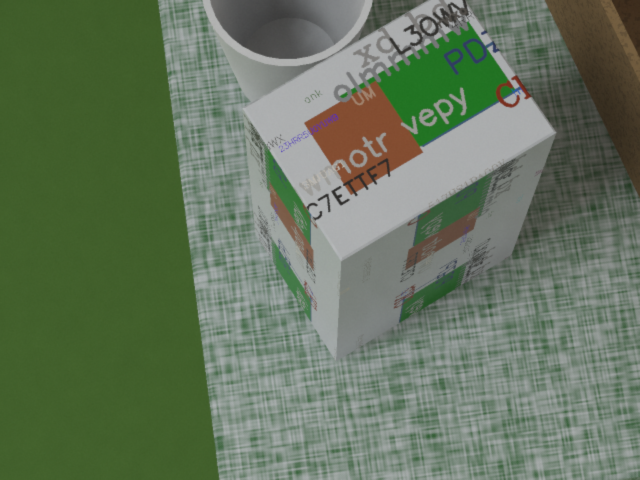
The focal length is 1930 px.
Operator: What is the depth value of the cup at (282, 36), in cm? Round it. Digits only.
Robot: 87
Operator: What is the depth value of pixel (633, 178), in cm? Round it. Digits only.
Robot: 85
Operator: What is the depth value of the box at (394, 171), in cm? Round it. Digits only.
Robot: 68
